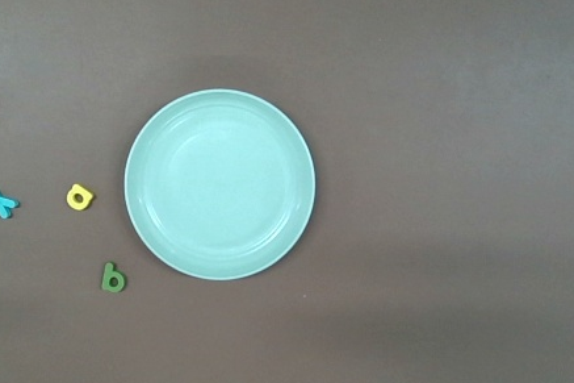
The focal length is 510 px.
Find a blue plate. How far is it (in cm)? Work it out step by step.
Location: (221, 177)
Endpoints: (125, 184), (314, 184)
Apparent size = 314 - 125 = 189 px
Actual size ≈ 19.8 cm
Distance from the camera = focal length × actual size / apparent size = 510 × 19.8 / 189 = 53.4 cm
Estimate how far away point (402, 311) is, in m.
0.572
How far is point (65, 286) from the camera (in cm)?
58.1
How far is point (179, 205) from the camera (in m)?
0.553
